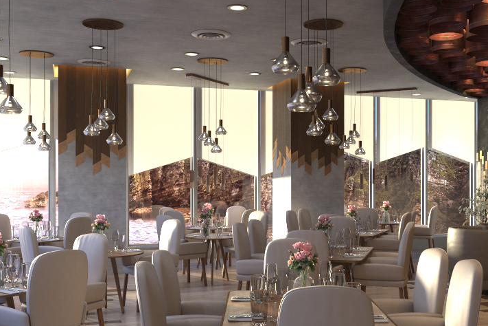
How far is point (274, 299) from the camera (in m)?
3.353
